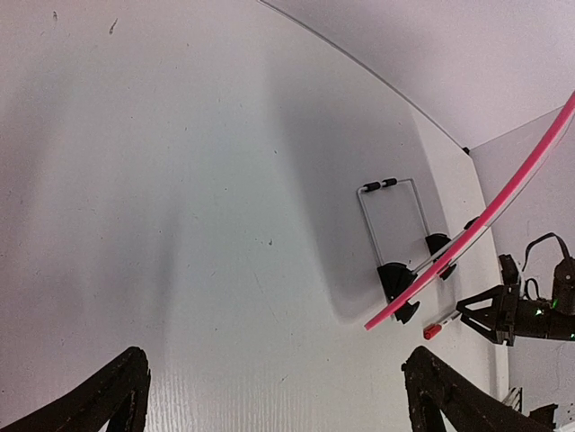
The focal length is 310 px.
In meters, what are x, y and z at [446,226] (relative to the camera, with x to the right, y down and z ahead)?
(0.311, 0.030, 0.515)

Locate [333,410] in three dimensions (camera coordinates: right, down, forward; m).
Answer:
(0.051, 0.190, 0.246)

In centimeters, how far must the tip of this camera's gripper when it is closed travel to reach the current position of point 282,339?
15.9

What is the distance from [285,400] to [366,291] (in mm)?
152

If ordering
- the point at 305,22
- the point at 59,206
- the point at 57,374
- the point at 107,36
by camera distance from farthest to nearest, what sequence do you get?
the point at 305,22 > the point at 107,36 > the point at 59,206 > the point at 57,374

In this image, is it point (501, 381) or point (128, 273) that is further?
point (501, 381)

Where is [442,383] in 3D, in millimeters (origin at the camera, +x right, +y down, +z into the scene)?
(46, 48, 68)

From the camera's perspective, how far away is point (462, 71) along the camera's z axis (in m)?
0.562

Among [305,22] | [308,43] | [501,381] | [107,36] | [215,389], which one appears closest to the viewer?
[215,389]

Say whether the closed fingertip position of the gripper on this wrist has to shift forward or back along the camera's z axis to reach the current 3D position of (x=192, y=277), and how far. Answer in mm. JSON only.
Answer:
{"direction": "forward", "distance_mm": 122}

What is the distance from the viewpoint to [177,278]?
0.684ft

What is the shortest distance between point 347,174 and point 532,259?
0.690m

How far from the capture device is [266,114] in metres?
0.319

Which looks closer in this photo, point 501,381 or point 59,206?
point 59,206

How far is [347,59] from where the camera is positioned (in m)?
0.494

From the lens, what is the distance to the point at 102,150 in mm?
202

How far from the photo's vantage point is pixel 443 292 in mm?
436

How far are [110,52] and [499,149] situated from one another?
39.41 inches

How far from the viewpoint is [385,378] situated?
0.299 metres

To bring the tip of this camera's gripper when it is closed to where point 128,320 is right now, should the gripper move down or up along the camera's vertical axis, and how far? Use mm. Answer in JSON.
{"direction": "down", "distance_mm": 21}

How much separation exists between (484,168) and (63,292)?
1032mm

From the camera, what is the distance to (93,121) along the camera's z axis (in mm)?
203

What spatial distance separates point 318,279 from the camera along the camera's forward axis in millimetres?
287

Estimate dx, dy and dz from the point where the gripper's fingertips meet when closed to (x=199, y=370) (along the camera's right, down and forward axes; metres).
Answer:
(-0.058, 0.062, 0.099)

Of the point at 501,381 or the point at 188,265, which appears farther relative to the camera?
the point at 501,381

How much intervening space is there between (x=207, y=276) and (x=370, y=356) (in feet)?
0.656
